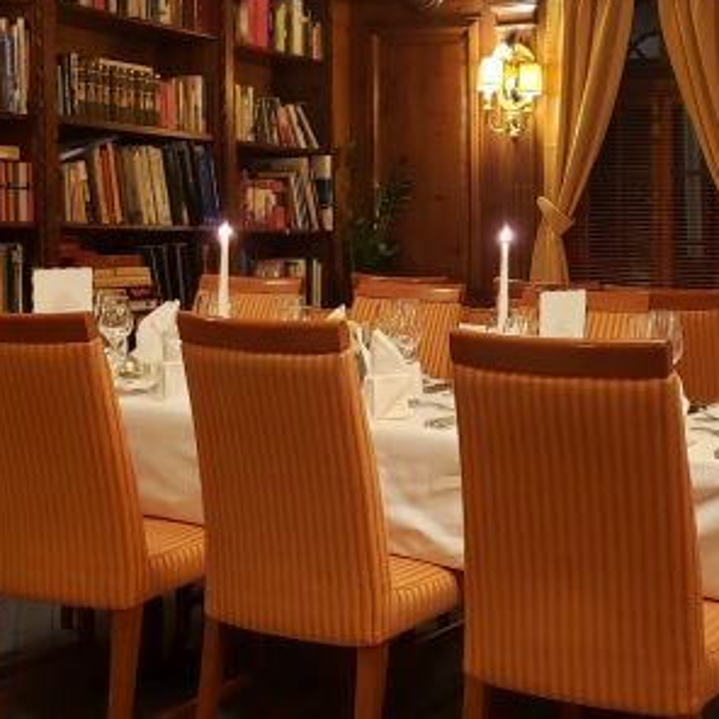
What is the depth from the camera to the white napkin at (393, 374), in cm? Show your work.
Opposite edges: (382, 331), (385, 418)
Physical size across the line of sight ~ 19.2 cm
Apparent size = sqrt((385 - 382)**2 + (418 - 331)**2) = 87 px
Focal length ~ 1360 px
Depth = focal length * physical size / apparent size = 1360 * 19.2 / 87 = 300.1 cm
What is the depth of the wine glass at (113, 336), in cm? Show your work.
Opposite edges: (101, 291), (121, 373)
Physical size across the line of sight ~ 22.2 cm
Apparent size = sqrt((121 - 101)**2 + (373 - 291)**2) = 84 px
Depth = focal length * physical size / apparent size = 1360 * 22.2 / 84 = 359.4 cm
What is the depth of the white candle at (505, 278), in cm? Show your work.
Opposite edges: (506, 224), (503, 332)
Physical size across the line of sight ~ 25.5 cm
Apparent size = sqrt((506 - 503)**2 + (332 - 224)**2) = 108 px
Depth = focal length * physical size / apparent size = 1360 * 25.5 / 108 = 321.1 cm
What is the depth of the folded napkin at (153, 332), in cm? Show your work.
Opposite edges: (161, 303), (154, 363)
Physical size across the line of sight ~ 15.8 cm
Apparent size = sqrt((161 - 154)**2 + (363 - 303)**2) = 60 px
Depth = focal length * physical size / apparent size = 1360 * 15.8 / 60 = 358.1 cm
